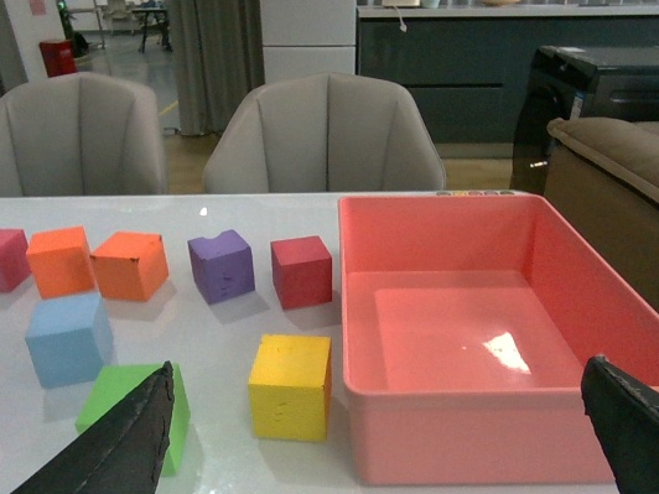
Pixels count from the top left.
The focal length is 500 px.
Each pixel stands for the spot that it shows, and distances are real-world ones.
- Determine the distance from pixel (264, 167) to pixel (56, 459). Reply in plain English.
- 102.3 centimeters or so.
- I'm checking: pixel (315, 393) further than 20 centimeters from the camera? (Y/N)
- Y
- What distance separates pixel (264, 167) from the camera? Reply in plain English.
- About 107.0 centimeters.
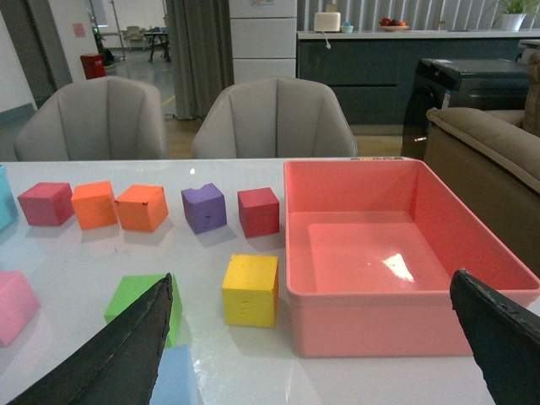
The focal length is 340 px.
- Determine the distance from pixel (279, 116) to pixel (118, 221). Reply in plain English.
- 64.0 centimeters or so.
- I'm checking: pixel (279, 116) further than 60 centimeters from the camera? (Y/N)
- Y
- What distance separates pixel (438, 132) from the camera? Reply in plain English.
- About 162.9 centimeters.
